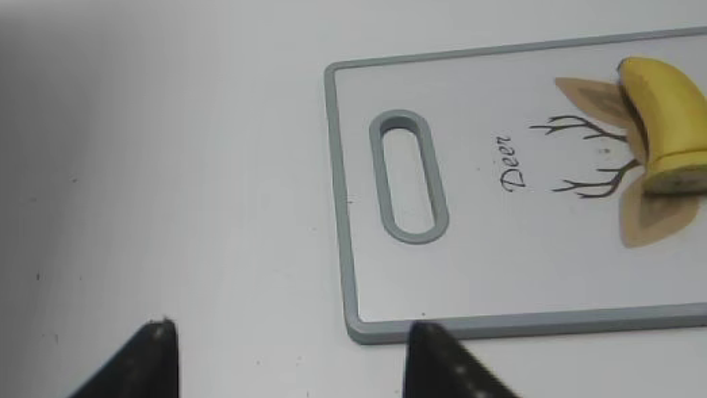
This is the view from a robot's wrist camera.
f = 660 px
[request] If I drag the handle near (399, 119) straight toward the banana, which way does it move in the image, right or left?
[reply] right
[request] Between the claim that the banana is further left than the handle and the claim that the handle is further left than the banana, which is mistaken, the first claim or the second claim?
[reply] the first claim
